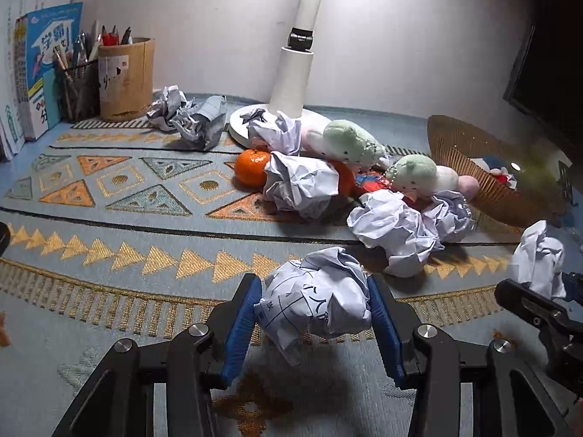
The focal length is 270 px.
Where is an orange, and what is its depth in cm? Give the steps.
Pixel: (251, 167)
Endpoints: (246, 186), (254, 149)
Apparent size = √((254 - 246)² + (186 - 149)²) = 38 px
Physical size ≈ 3.6 cm
Distance = focal length × physical size / apparent size = 270 × 3.6 / 38 = 25.6 cm
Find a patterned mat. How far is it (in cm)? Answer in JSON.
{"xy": [112, 234], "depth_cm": 16.9}
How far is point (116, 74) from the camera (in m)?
0.26
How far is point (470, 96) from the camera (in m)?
0.44
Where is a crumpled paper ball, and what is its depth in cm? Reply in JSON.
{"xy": [319, 303], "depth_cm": 9.6}
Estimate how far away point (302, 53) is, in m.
0.31
